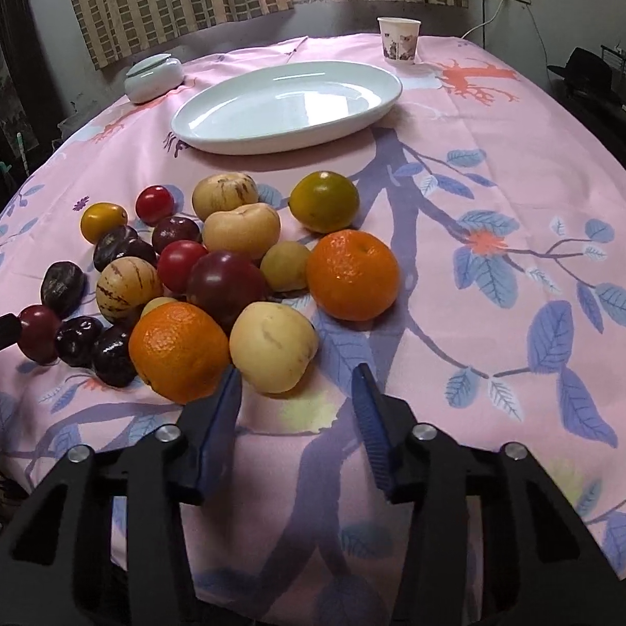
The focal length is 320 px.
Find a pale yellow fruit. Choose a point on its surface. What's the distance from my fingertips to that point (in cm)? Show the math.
Where the fingertips would meet: pixel (300, 380), depth ≈ 12.9 cm
Pale yellow fruit: pixel (274, 343), depth ≈ 11.9 cm
Ahead = object depth - fingertip depth = 11.9 - 12.9 = -1.0 cm
Right of the fingertips ≈ -1.0 cm
Down from the fingertips ≈ -1.7 cm
Total distance = sqrt(ahead^2 + right^2 + down^2) = sqrt((-1.0)^2 + (-1.0)^2 + (-1.7)^2) = 2.2 cm
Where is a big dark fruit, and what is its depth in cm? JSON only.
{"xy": [76, 336], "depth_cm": 15.2}
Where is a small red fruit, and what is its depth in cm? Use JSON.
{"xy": [153, 203], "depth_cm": 22.4}
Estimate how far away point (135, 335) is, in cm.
12.8
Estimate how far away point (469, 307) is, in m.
0.144
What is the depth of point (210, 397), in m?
0.097
